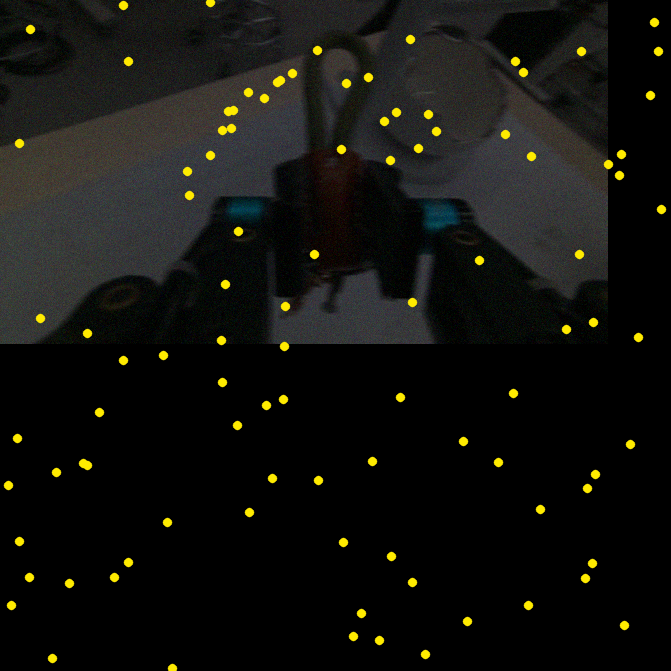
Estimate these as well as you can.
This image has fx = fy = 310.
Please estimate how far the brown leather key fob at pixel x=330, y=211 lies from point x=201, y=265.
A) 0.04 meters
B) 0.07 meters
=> A)
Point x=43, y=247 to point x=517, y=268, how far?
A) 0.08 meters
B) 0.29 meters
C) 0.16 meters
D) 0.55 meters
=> B)
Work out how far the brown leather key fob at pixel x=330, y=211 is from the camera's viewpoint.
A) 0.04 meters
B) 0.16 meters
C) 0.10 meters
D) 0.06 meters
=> C)
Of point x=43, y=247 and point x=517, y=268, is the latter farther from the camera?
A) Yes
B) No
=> B)
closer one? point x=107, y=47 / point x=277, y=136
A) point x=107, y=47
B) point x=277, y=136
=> B)
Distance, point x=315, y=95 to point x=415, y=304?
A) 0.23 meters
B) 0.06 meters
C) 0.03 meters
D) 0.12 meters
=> A)
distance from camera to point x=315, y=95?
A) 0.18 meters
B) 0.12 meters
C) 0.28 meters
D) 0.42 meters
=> B)
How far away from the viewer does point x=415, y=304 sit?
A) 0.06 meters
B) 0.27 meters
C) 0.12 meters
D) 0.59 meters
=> B)
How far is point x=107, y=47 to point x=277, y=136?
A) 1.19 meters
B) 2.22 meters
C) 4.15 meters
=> A)
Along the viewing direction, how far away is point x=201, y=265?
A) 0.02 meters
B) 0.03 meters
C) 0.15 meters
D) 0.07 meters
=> D)
